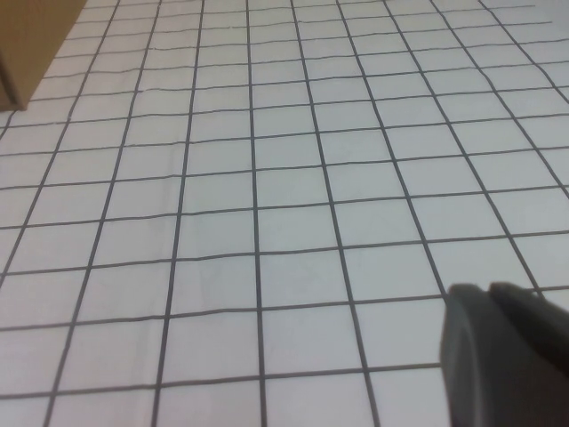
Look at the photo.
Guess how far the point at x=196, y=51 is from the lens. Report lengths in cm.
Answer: Depth: 50 centimeters.
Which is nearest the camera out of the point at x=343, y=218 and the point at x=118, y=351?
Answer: The point at x=118, y=351.
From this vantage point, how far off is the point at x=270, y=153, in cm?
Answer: That's 38 centimeters.
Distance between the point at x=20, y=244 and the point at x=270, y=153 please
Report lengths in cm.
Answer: Best guess: 17 centimeters.
